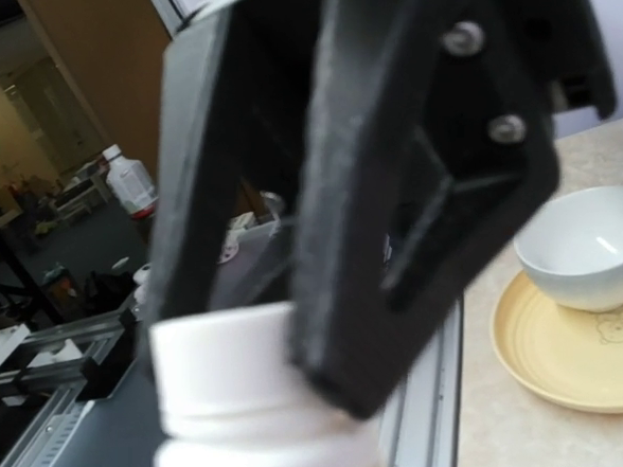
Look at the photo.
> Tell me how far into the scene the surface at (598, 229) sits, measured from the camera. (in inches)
16.6 inches
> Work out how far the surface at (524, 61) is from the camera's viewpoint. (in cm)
10.3 centimeters
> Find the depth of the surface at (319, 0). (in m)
0.106 meters
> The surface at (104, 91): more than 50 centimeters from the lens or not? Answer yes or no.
yes
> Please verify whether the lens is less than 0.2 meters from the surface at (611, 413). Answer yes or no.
no
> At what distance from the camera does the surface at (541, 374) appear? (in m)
0.373 meters
